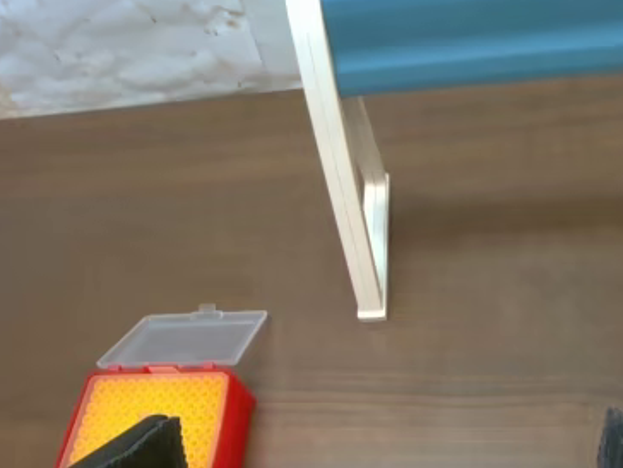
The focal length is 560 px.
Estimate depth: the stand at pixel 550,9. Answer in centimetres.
About 31.1 centimetres.
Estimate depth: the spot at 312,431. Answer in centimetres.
About 45.8 centimetres.
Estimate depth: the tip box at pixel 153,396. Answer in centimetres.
About 44.9 centimetres.
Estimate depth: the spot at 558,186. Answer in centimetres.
About 53.6 centimetres.
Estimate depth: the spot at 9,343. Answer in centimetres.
About 59.6 centimetres.
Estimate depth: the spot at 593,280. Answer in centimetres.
About 46.7 centimetres.
